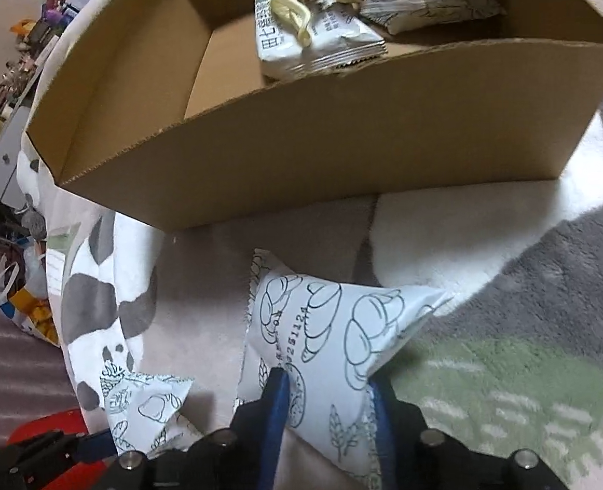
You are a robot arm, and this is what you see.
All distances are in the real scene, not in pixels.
Distance (the spot at <159, 94>, the spot at <444, 274>): 22.4 cm.
distance camera to the spot at <209, 77>: 22.7 cm.
the spot at <555, 323> depth value: 10.1 cm.
the spot at <134, 77> observed depth: 18.1 cm.
camera proximity the spot at <159, 94> vs the spot at <375, 31>: The spot at <375, 31>.
the spot at <132, 95> vs the spot at <444, 274> farther: The spot at <132, 95>.
the spot at <209, 77> distance from the spot at <375, 31>: 13.4 cm.
